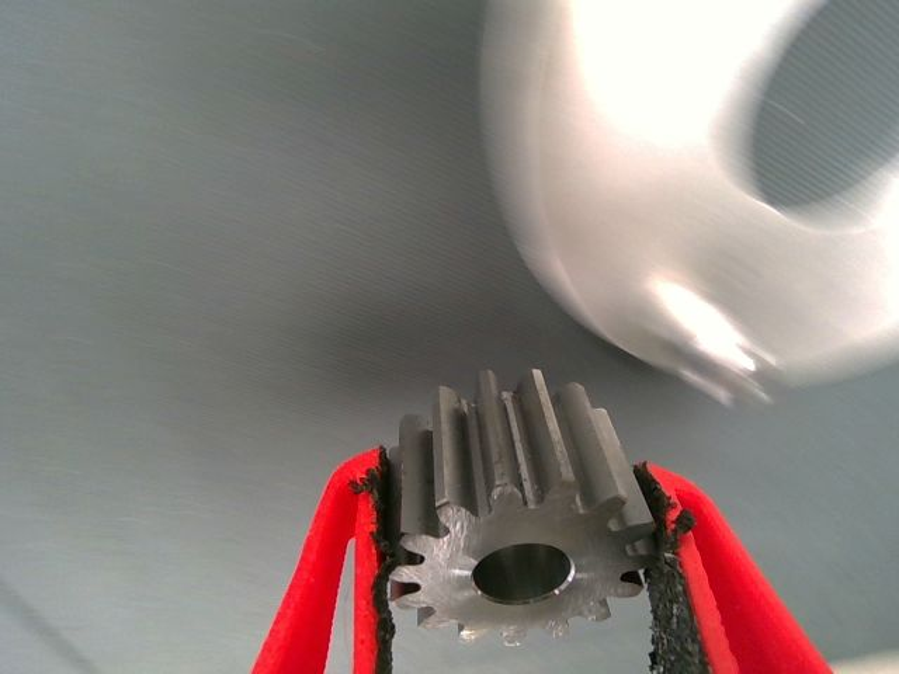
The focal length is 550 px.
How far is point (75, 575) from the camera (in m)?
0.163
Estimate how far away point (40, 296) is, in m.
0.116
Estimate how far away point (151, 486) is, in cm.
14.8
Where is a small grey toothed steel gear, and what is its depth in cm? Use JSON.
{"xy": [523, 525], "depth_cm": 7.6}
